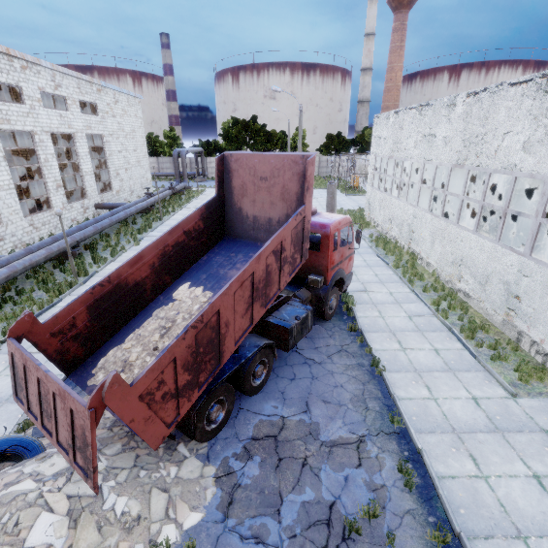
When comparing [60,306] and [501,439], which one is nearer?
[501,439]

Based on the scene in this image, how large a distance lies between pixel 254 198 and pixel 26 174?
32.9 metres

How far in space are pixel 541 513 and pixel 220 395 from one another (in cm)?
622

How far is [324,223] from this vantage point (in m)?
9.81

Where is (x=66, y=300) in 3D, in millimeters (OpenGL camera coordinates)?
(-8764, -1087, -13099)

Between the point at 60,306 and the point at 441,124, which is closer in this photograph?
the point at 60,306

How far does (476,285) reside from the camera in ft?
39.7

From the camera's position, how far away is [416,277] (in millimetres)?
14732

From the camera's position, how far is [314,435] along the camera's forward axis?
7054 millimetres

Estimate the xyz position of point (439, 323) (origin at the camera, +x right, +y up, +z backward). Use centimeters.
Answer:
(600, -177, -1132)

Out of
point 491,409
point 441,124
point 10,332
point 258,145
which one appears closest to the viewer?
point 10,332

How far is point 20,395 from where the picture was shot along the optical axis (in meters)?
5.87

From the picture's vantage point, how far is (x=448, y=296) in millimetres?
13196

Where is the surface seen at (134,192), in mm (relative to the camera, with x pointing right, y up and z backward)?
(-15797, 9255, -34747)

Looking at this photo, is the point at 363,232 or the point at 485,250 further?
the point at 363,232

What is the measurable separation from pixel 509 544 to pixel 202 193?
129 feet

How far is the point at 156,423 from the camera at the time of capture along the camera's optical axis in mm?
5167

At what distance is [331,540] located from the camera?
206 inches

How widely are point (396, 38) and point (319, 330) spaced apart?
92.4 m

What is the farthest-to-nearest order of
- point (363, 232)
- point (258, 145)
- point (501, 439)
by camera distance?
point (258, 145) > point (363, 232) > point (501, 439)

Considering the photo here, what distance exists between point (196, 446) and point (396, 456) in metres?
4.24

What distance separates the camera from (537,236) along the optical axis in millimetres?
9398

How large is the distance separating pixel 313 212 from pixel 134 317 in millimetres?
6474
